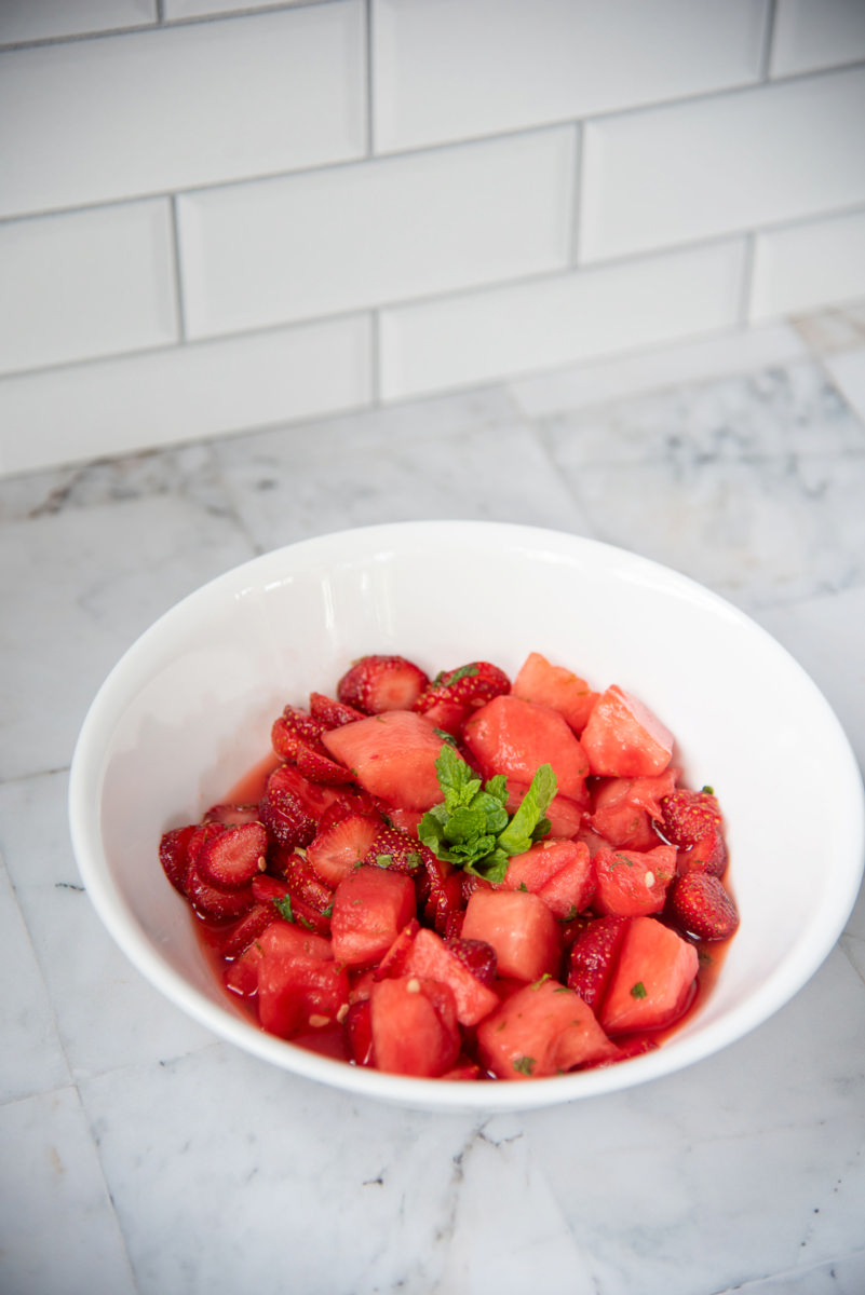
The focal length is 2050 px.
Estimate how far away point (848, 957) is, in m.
0.650
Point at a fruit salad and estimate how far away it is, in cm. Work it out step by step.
Location: (462, 874)
Edges: (163, 867), (722, 882)
Size in pixels = √((722 - 163)² + (882 - 867)²) = 559 px
Real size ≈ 16.2 cm
Distance = focal length × real size / size in pixels = 2050 × 16.2 / 559 = 59.4 cm
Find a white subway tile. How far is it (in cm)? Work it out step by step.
Location: (377, 232)
Edges: (183, 271), (571, 189)
Size in pixels = √((571 - 183)² + (271 - 189)²) = 397 px
Real size ≈ 15.3 cm
Distance = focal length × real size / size in pixels = 2050 × 15.3 / 397 = 79.0 cm
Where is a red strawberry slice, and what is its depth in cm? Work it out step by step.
Location: (596, 958)
Edges: (581, 998), (610, 917)
Size in pixels = √((610 - 581)² + (998 - 917)²) = 86 px
Real size ≈ 2.4 cm
Distance = focal length × real size / size in pixels = 2050 × 2.4 / 86 = 57.2 cm
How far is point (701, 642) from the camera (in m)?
0.636
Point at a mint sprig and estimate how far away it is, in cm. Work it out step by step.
Location: (483, 817)
Edges: (420, 822), (545, 814)
Size in pixels = √((545 - 420)² + (822 - 814)²) = 125 px
Real size ≈ 3.6 cm
Distance = focal length × real size / size in pixels = 2050 × 3.6 / 125 = 59.0 cm
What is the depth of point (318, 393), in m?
0.840
